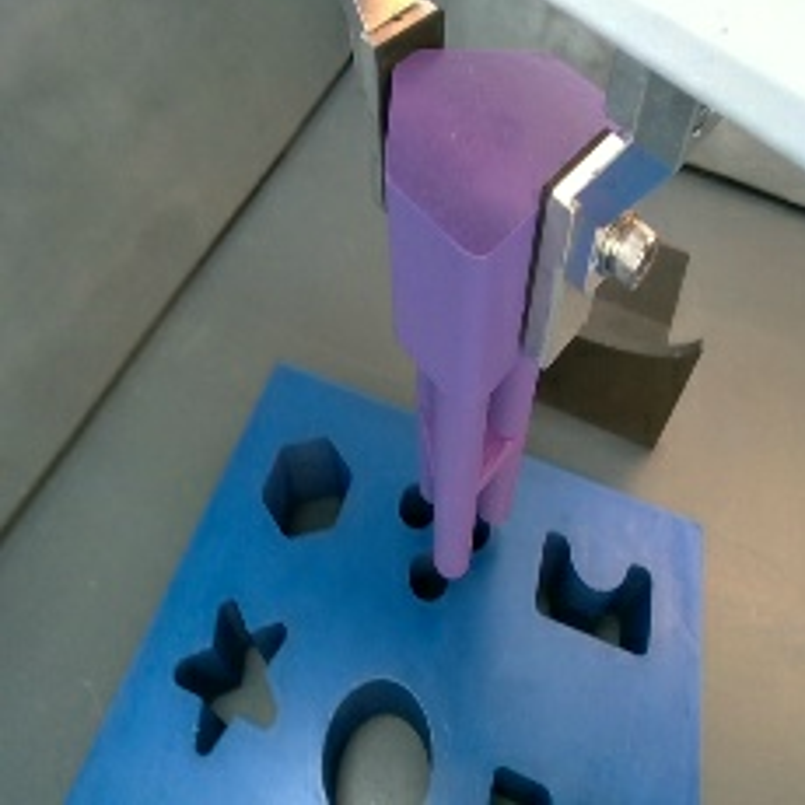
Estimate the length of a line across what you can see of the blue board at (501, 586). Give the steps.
Real size ≈ 23.5 cm
Endpoints: (173, 586), (698, 586)
Apparent size = 698 − 173 = 525 px
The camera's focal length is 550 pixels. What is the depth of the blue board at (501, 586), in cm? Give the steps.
Distance from the camera = focal length × real size ÷ apparent size = 550 × 23.5 ÷ 525 = 24.6 cm
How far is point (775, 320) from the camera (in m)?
0.394
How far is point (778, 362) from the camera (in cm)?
37.6
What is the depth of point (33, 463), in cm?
30.8
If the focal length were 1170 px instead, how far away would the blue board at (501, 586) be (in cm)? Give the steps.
Distance from the camera = focal length × real size ÷ apparent size = 1170 × 23.5 ÷ 525 = 52.4 cm
